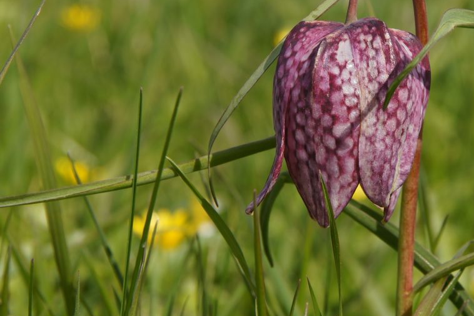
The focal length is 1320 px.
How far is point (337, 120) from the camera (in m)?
0.259
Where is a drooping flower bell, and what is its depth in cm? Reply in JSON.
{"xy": [346, 112], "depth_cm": 25.9}
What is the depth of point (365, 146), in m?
0.261
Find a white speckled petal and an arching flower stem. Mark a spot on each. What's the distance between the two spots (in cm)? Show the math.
White speckled petal: pixel (392, 121), depth ≈ 26.2 cm
Arching flower stem: pixel (413, 175), depth ≈ 28.3 cm
Offset across the image ≈ 1.3 cm
Depth offset = 28.3 − 26.2 = 2.1 cm
Total distance = √(offset across the image² + depth offset²) = √(1.3² + 2.1²) = 2.5 cm
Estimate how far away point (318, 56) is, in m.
0.257
